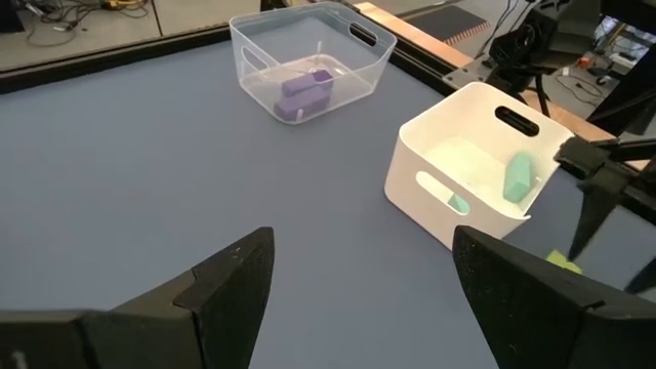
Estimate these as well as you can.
**Question:** If a detector's box slid from the purple bar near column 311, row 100 onto the teal block near column 520, row 175 by mistake, did it slide left or right?
**Answer:** right

**Question:** If this image were rotated a full 360 degrees, on which side of the teal block near column 520, row 175 would the purple bar be, right or left?
**Answer:** left

